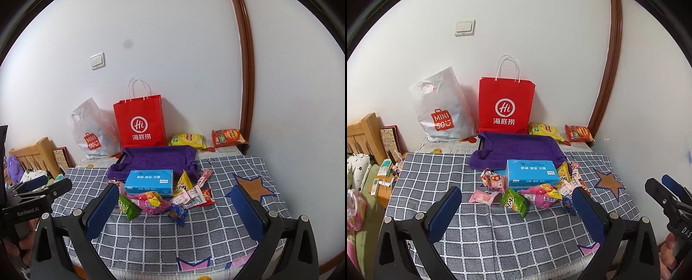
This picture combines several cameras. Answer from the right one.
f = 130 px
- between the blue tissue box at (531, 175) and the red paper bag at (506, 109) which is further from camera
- The red paper bag
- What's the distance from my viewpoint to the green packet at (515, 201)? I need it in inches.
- 12.3 in
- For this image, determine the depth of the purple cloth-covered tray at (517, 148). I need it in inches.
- 22.4 in
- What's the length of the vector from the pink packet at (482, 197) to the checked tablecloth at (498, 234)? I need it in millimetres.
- 105 mm
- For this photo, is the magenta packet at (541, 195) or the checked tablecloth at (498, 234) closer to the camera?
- The checked tablecloth
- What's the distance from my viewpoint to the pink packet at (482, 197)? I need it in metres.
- 0.319 m
